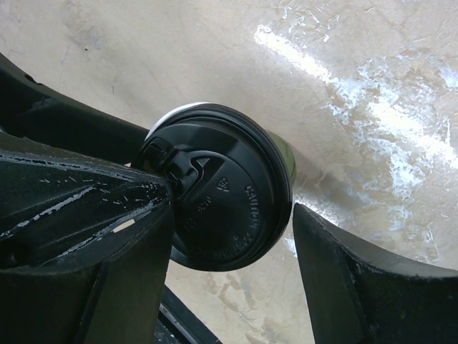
**Question:** What size is the lid along its longest edge? Tell me briefly.
**Answer:** About 8.6 cm, I think.

**Question:** need width of the lid
Tell me briefly.
**Answer:** Close to 5.9 cm.

